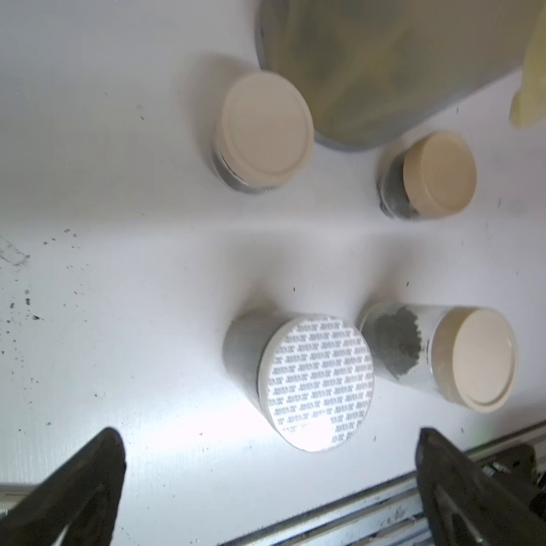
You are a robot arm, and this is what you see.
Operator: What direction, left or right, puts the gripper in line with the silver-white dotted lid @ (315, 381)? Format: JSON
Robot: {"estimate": "right"}
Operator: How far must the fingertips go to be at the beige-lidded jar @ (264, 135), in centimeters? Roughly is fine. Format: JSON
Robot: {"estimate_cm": 21}
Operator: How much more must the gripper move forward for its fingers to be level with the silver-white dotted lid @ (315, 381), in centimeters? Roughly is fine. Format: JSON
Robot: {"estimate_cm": 8}
